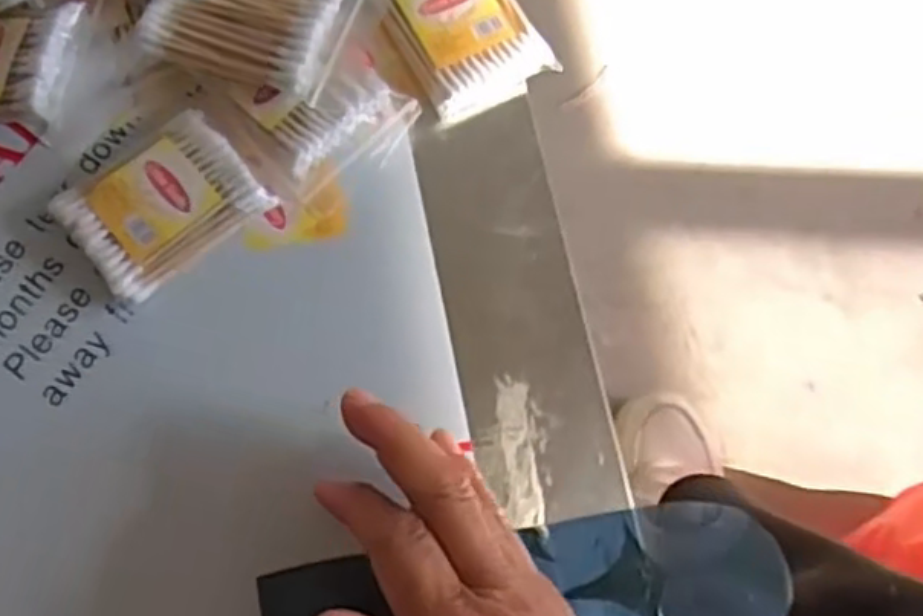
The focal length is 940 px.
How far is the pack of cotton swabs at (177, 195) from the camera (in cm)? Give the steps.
Edge pixels: (86, 257), (234, 148)
Real span ≈ 7.7 cm
Apparent span = √((234 - 86)² + (257 - 148)²) = 184 px
Distance from the camera = focal length · real span / apparent span = 940 · 7.7 / 184 = 39.3 cm
